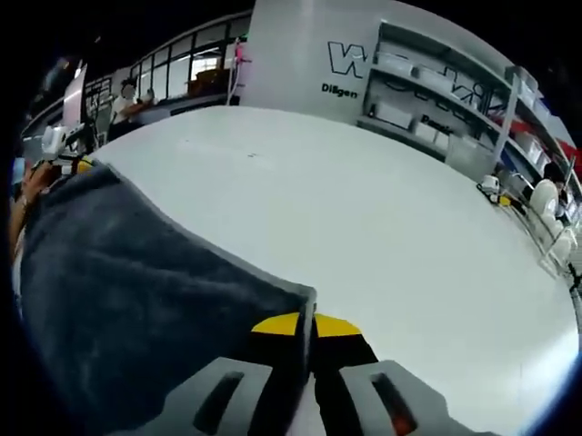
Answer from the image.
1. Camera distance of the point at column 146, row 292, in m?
0.107m
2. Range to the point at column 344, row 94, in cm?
192.4cm
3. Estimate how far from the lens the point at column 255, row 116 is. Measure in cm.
61.2cm
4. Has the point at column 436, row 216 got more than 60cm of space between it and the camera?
no
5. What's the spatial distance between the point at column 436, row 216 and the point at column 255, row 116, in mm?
655mm
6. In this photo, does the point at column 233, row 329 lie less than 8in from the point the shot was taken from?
yes
